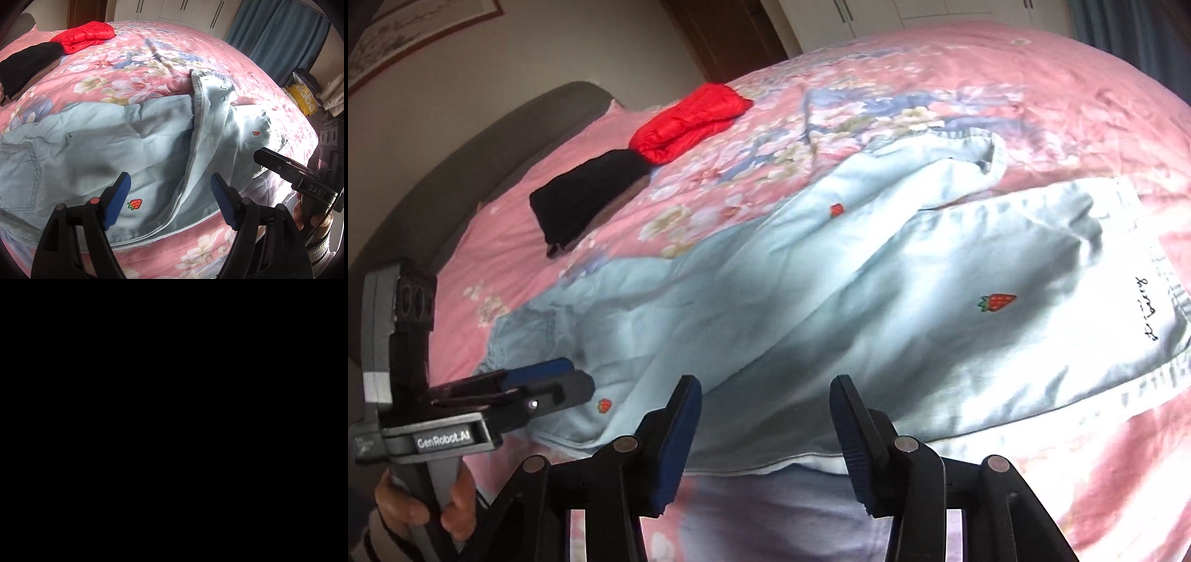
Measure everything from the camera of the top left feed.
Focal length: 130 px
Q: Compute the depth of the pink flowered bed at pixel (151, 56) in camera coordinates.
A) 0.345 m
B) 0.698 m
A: A
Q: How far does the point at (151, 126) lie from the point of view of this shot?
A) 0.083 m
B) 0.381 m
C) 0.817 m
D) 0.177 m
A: D
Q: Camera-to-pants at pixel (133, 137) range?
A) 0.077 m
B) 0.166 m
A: B
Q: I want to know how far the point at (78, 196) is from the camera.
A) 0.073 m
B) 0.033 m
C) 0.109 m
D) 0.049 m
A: C
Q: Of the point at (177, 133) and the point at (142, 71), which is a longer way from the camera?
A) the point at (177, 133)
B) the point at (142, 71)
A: B
